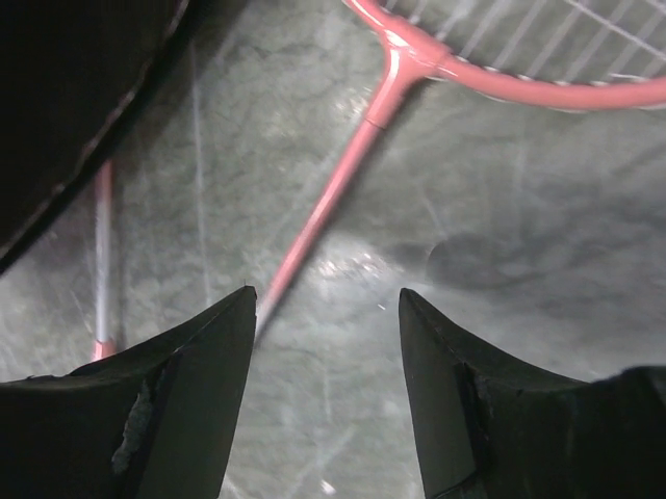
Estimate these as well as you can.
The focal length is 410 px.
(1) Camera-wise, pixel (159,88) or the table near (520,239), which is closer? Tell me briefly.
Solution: The table near (520,239) is in front.
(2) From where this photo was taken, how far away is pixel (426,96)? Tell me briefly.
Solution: It's about 14.1 cm away.
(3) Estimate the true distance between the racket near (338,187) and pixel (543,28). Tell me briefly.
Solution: Best guess: 8.1 cm.
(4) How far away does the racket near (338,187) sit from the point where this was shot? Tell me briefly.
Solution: The racket near (338,187) sits about 15.4 cm away.
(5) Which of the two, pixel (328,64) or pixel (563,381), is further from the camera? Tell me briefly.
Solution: Pixel (328,64), by depth.
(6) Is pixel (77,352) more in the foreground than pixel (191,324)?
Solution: no
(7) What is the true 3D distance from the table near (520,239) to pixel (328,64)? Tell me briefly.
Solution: Estimated: 9.5 cm.
